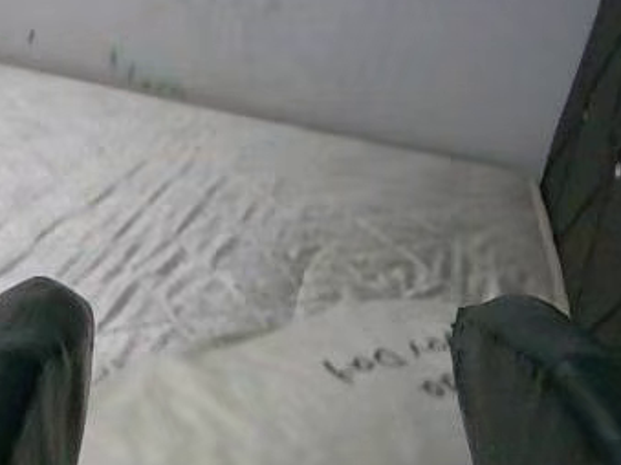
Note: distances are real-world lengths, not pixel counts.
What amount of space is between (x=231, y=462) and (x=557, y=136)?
1092 mm

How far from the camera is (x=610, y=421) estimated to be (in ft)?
0.235

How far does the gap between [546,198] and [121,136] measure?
70.6 centimetres

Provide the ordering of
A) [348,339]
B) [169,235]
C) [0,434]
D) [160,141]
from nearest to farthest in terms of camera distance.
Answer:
[0,434] < [348,339] < [169,235] < [160,141]

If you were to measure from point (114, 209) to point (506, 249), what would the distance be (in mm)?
550

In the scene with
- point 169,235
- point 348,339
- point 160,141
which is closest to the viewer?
point 348,339

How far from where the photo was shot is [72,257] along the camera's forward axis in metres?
0.874

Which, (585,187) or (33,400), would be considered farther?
(585,187)

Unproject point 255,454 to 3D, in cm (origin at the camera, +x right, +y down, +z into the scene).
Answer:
(-3.0, 11.9, 39.6)

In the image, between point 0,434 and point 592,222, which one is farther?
point 592,222

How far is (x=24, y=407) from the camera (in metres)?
0.066

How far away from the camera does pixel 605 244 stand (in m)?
0.907

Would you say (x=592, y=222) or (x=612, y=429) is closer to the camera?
(x=612, y=429)

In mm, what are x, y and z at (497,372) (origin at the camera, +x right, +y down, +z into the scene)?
(23, 17, 95)

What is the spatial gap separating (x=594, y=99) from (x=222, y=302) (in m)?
0.642

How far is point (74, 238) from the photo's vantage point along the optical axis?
3.008 feet

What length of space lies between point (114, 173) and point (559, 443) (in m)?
1.101

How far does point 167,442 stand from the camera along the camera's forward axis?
0.399 meters

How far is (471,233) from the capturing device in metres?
1.136

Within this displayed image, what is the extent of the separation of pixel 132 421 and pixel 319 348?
0.150 meters

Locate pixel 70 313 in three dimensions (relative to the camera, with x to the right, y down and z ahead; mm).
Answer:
(-30, 10, 90)

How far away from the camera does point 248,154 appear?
1.284 meters

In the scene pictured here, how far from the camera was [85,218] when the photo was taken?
0.969 metres
